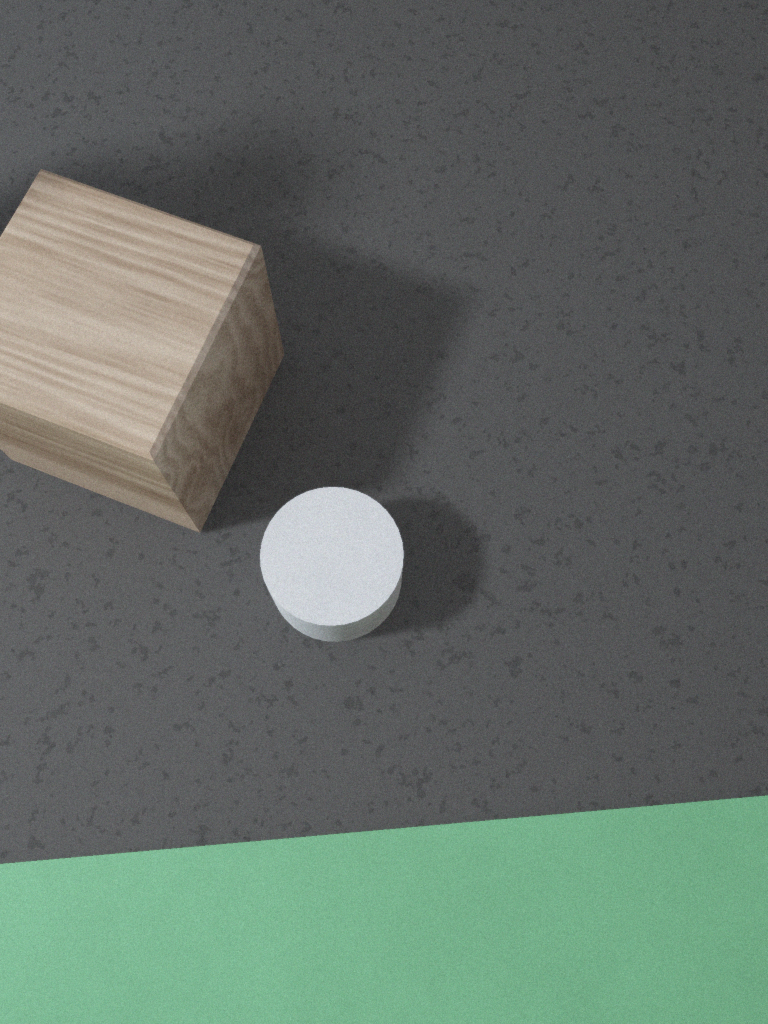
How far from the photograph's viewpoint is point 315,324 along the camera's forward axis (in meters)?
0.290

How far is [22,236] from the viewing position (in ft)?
0.754

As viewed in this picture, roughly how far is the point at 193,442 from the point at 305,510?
3.4 centimetres

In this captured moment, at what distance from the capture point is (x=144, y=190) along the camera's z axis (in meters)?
0.305

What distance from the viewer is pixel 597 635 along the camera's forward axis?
0.261 meters

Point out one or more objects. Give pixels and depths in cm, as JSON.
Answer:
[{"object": "block", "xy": [130, 347], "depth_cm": 22.1}]

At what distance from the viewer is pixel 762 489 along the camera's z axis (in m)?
0.274

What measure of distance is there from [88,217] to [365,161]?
0.110 m

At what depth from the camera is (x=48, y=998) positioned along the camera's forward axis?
0.232 meters

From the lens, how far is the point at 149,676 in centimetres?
25.8

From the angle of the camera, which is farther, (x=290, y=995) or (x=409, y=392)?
(x=409, y=392)

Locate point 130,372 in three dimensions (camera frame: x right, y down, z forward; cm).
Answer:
(-5.9, -3.2, 21.9)

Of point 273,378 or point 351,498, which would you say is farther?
point 273,378

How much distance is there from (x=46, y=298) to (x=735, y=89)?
23.6 centimetres

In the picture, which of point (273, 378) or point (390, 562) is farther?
point (273, 378)

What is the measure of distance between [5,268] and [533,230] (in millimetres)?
159

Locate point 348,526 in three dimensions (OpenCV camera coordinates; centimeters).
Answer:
(-0.9, 0.4, 24.6)

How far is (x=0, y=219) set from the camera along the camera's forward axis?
0.989 feet
